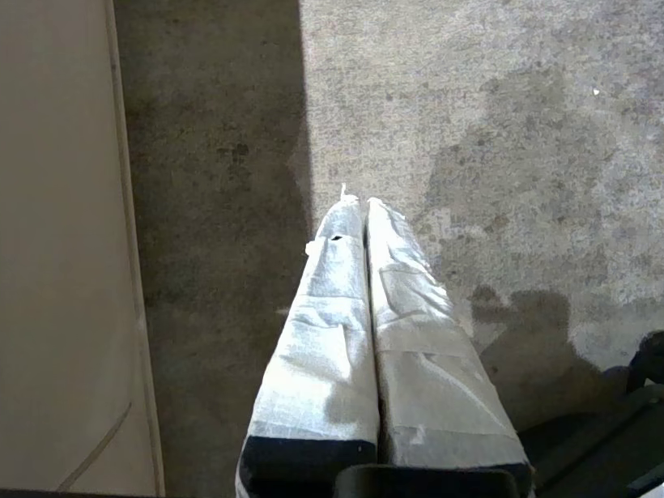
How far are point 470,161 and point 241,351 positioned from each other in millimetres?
309

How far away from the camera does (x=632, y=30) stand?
0.511 meters

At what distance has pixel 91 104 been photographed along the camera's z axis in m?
0.307

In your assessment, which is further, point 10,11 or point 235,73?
point 235,73

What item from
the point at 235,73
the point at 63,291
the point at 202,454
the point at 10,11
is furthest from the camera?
the point at 202,454

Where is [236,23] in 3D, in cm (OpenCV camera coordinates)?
(-9.6, -22.4, 51.5)

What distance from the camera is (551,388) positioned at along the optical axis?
562 mm

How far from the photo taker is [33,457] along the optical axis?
8.59 inches

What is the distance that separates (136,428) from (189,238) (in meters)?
0.225

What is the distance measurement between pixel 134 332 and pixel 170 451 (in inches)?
10.31

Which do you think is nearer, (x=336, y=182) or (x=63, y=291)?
(x=63, y=291)

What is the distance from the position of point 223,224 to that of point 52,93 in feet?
0.953

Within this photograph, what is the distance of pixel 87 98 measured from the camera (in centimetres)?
30.2

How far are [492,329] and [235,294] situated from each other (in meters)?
0.273

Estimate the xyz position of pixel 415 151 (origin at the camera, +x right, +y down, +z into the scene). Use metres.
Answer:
(0.083, -0.098, 0.530)

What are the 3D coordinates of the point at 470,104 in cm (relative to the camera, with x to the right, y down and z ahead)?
(13.7, -14.3, 52.3)

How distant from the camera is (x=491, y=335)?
55.5cm

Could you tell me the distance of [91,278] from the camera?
296 mm

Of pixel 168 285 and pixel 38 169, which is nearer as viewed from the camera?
pixel 38 169

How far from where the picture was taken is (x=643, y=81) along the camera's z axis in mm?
518

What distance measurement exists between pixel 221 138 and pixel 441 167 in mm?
225

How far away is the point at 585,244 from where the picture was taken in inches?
21.29

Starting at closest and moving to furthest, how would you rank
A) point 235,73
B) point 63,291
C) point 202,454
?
1. point 63,291
2. point 235,73
3. point 202,454
